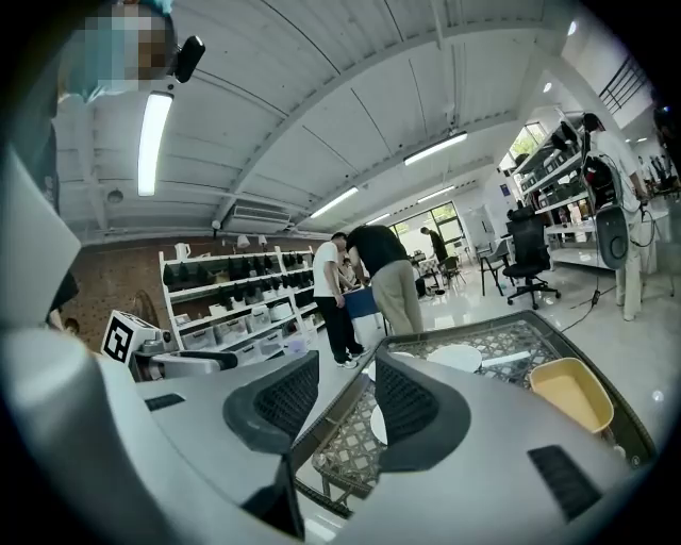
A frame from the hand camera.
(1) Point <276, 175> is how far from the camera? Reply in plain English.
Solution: The depth is 7.4 ft.
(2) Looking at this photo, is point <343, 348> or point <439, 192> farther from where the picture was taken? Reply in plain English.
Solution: Probably point <439, 192>.
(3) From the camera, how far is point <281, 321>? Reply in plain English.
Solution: Maybe 8.6 ft.
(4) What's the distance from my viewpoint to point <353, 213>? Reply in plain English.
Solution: Depth: 16.1 ft.
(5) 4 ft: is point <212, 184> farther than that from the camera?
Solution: yes
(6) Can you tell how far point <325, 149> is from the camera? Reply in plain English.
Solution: Its depth is about 6.8 ft.
